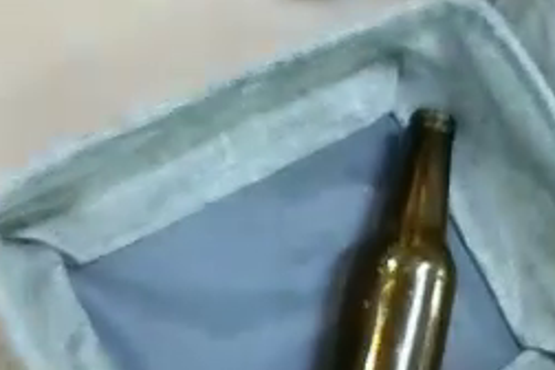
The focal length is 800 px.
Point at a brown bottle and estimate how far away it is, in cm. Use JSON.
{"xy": [395, 318], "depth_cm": 36.6}
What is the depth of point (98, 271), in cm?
37.1
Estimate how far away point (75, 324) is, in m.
0.36
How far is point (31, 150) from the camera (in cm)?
38.5
